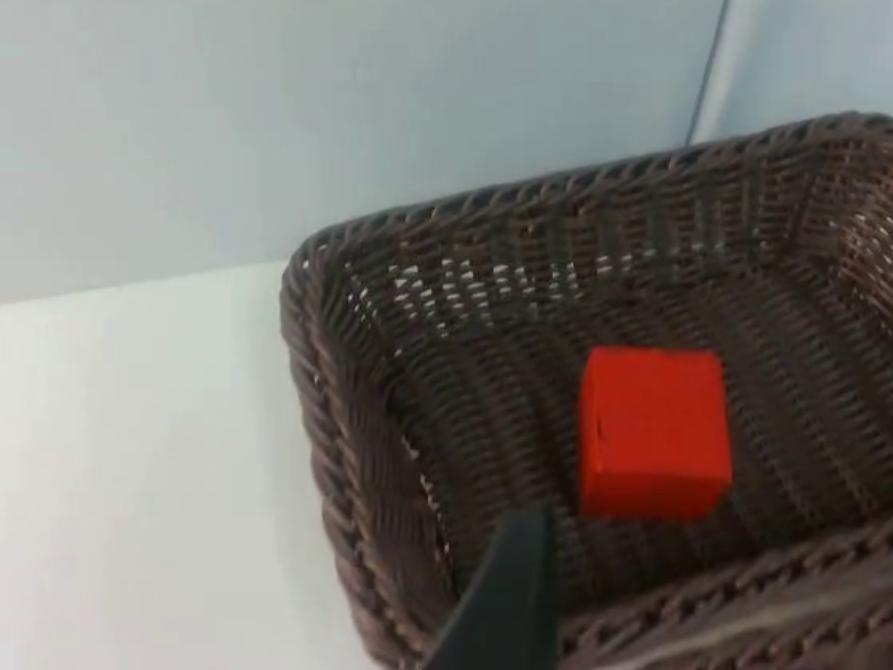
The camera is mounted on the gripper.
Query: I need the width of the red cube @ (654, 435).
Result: 5.2 cm.
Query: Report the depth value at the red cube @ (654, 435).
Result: 34.6 cm.
